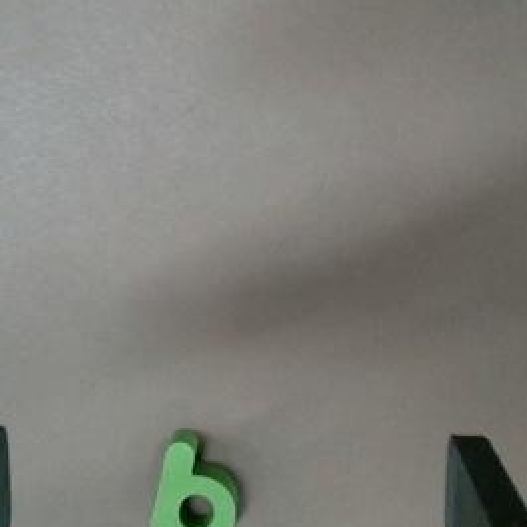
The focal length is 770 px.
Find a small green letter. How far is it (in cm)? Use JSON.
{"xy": [187, 480], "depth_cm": 22.5}
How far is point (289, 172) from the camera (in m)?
0.215
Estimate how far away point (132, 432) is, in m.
0.232
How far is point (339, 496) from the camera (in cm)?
23.1
